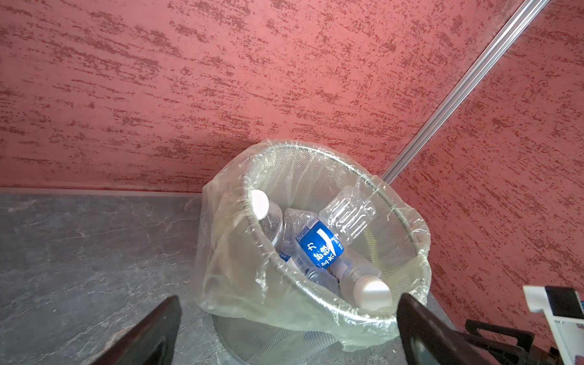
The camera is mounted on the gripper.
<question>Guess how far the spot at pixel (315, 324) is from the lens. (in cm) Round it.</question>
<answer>20 centimeters</answer>
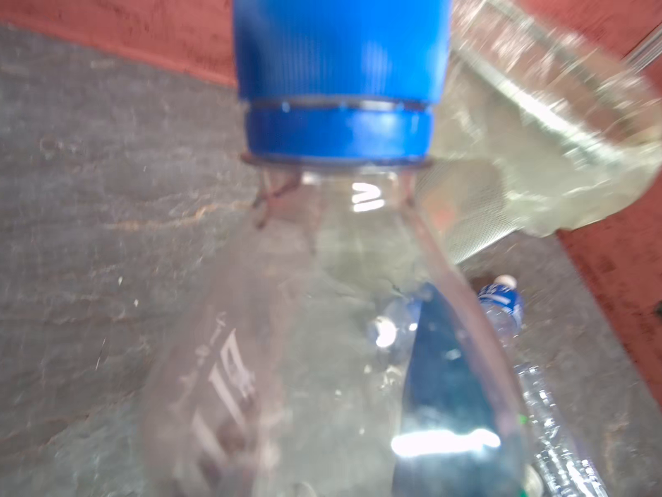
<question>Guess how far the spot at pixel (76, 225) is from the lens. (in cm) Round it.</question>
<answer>30 centimeters</answer>
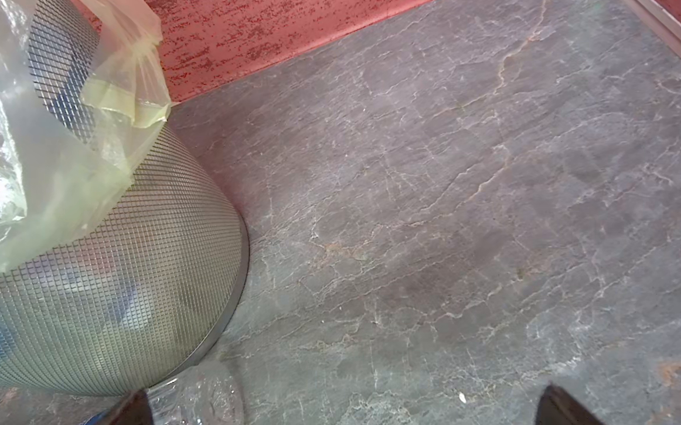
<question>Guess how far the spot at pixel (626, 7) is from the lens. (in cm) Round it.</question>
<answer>40 centimeters</answer>
